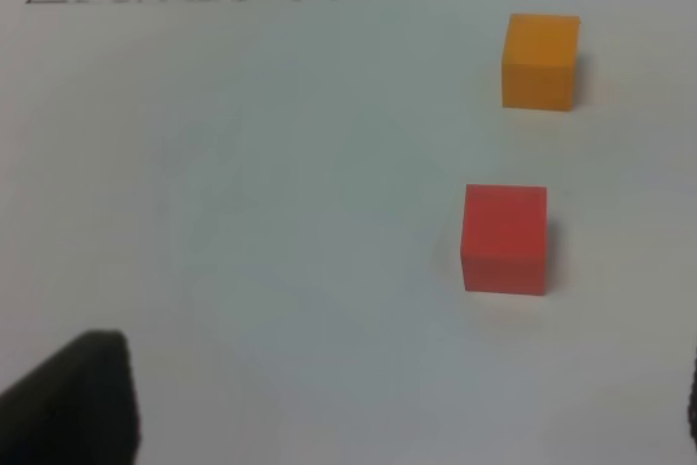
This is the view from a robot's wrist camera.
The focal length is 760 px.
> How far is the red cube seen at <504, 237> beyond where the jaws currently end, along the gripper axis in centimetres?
22.2 cm
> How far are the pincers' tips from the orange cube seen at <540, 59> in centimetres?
33.2 cm
